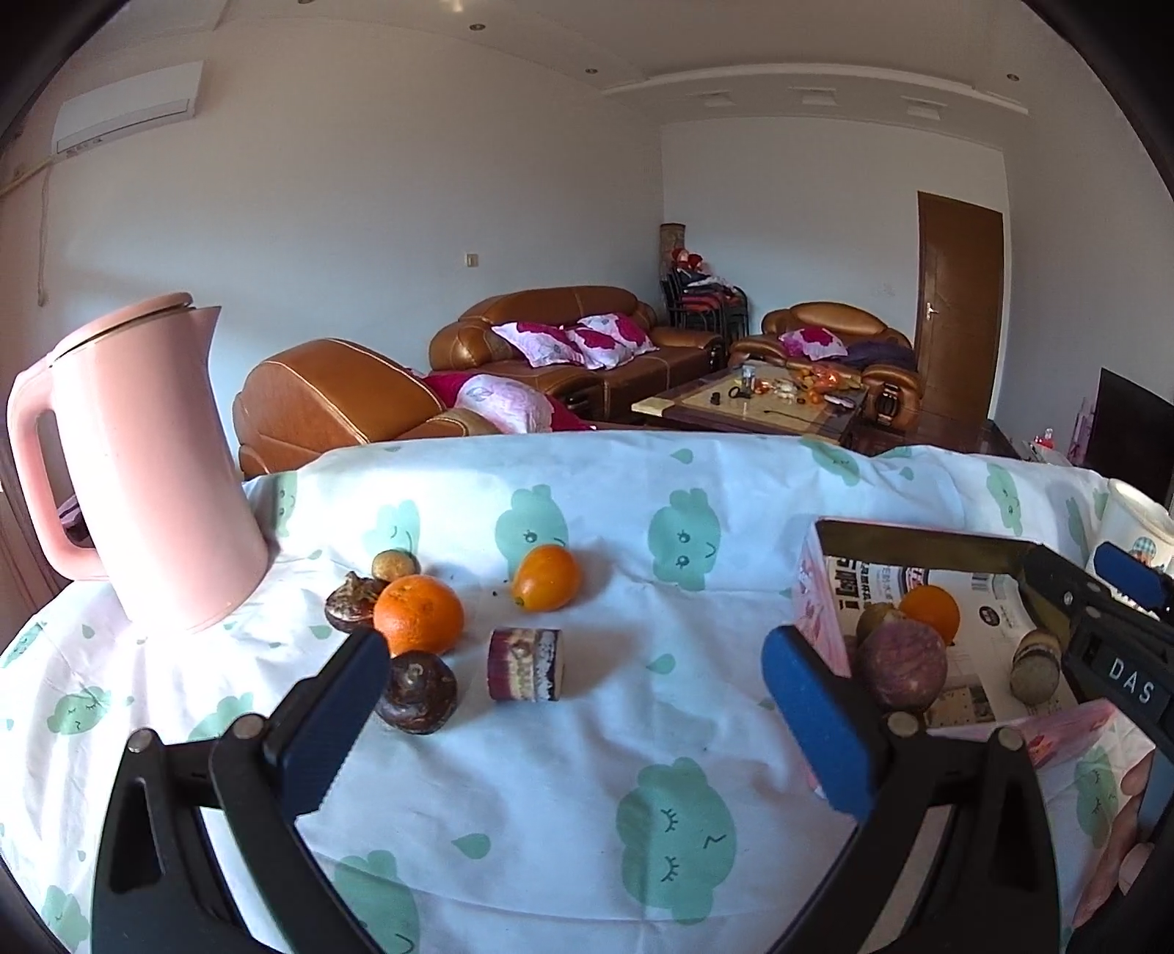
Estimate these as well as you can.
Between the small orange fruit at (x=547, y=578) and the dark round fruit at (x=417, y=692), the object deeper in the scene is the small orange fruit.
The true width of the small orange fruit at (x=547, y=578) is 4.0 centimeters.
